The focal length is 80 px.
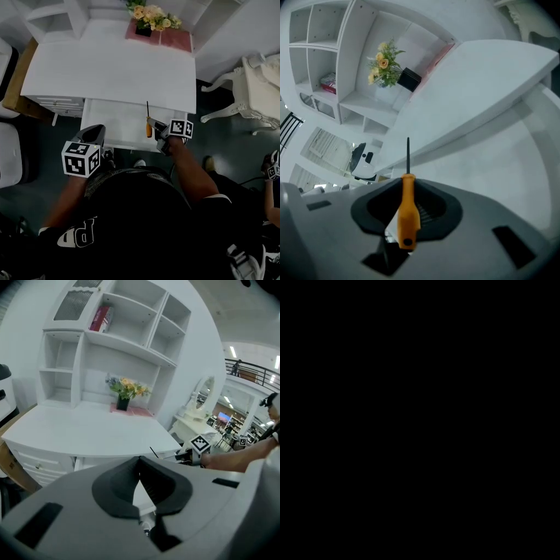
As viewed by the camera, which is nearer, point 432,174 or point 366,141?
point 432,174

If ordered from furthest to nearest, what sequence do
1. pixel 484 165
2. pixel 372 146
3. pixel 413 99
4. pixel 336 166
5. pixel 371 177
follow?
pixel 336 166 → pixel 372 146 → pixel 371 177 → pixel 413 99 → pixel 484 165

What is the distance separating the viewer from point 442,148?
30.5cm

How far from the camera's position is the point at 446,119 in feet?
0.497

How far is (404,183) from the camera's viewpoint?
0.100 meters

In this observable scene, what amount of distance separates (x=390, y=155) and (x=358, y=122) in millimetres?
685

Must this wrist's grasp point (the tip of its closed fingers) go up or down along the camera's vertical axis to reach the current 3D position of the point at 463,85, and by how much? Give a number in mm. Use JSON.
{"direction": "up", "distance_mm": 160}

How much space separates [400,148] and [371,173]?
1009 millimetres

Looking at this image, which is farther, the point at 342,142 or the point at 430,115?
the point at 342,142

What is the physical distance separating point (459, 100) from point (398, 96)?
0.663 metres

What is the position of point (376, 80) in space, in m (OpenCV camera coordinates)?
(-0.218, -0.319, 0.343)

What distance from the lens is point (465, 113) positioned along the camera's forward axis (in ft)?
0.392

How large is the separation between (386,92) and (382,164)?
2.021ft

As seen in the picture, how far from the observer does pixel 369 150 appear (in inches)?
42.93

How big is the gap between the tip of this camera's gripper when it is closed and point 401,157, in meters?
0.152

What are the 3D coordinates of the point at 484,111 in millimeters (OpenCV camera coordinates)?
(85, -36, 94)

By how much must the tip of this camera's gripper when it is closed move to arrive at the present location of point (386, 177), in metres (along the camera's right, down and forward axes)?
(-0.344, 0.377, 0.727)

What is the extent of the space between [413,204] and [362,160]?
117.5 centimetres

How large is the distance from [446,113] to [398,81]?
17.07 inches

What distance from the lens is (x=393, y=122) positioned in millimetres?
714

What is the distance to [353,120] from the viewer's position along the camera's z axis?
2.370ft

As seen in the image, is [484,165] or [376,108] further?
[376,108]

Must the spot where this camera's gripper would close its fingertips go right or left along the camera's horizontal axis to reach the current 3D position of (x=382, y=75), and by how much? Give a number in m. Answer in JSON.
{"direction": "left", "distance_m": 0.163}

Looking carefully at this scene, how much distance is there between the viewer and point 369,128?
809mm

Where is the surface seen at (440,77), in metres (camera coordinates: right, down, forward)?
(0.078, -0.223, 0.255)

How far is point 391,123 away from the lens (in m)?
0.696

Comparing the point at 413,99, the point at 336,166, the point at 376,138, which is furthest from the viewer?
the point at 336,166
